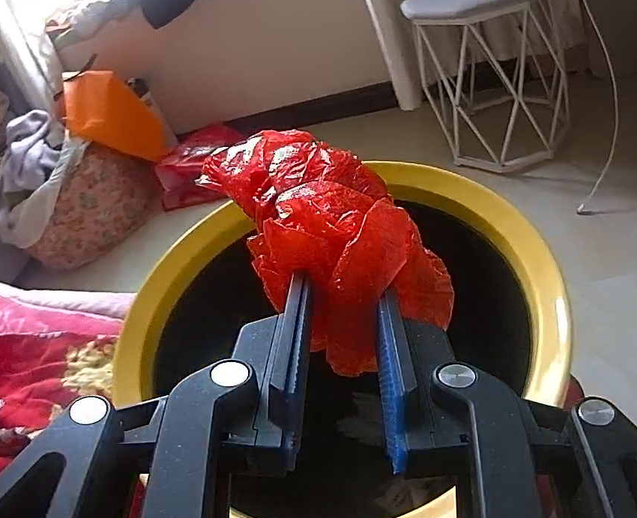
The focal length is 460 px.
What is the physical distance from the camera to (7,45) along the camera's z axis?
1.398m

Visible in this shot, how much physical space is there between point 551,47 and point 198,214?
1.149 m

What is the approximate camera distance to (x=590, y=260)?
0.773 meters

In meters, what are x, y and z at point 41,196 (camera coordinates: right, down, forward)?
(-0.924, -0.168, 1.324)

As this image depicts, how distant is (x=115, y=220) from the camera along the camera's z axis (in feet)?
4.921

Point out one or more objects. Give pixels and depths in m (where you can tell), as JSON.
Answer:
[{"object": "yellow bin", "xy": [548, 326], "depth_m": 0.210}, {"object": "crumpled red plastic bag", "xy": [339, 236], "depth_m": 0.120}, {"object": "wire-frame stool", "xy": [488, 71]}]

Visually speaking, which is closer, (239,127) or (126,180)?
(126,180)

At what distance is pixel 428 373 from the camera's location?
0.086m

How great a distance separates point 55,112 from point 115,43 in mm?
354

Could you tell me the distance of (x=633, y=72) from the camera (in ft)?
3.318

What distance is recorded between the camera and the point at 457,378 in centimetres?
8.2

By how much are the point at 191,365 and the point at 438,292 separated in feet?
0.741

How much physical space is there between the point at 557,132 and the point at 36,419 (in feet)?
3.841

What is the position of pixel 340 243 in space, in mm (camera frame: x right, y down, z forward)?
(6, -4, 119)

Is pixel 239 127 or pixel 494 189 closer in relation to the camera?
pixel 494 189

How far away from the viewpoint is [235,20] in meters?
1.322

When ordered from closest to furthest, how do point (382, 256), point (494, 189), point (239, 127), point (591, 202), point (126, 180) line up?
1. point (382, 256)
2. point (591, 202)
3. point (494, 189)
4. point (126, 180)
5. point (239, 127)

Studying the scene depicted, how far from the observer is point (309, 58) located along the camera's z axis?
1.383 metres
